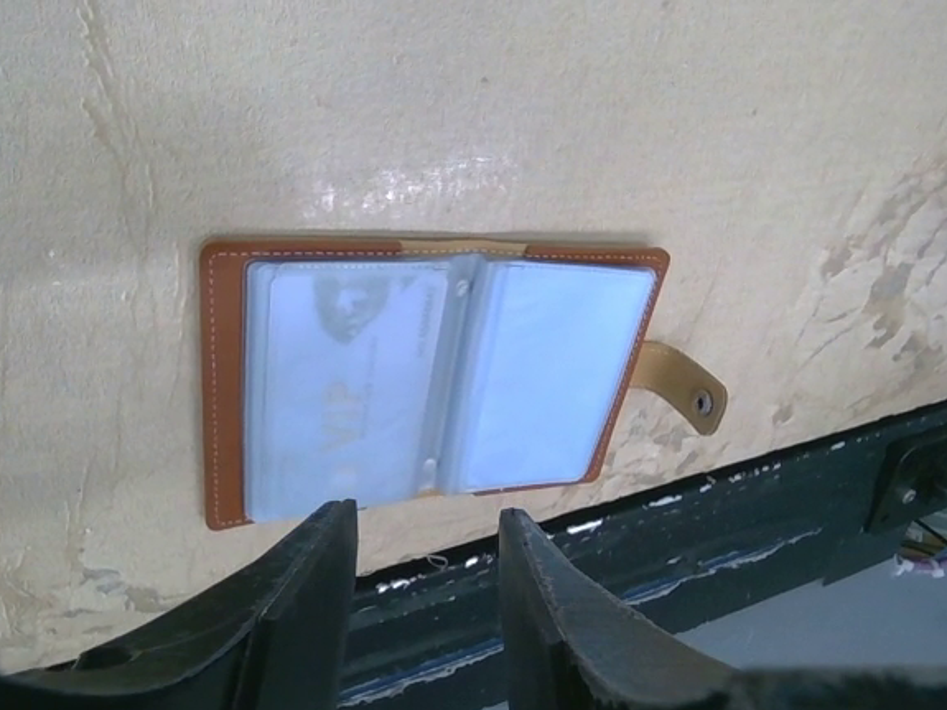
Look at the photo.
Would the brown cover at 228,254 sit on the left once the photo is rotated through 180 degrees?
no
Would shoving the brown cover at 228,254 leftward bring it closer to the middle of the picture?
no
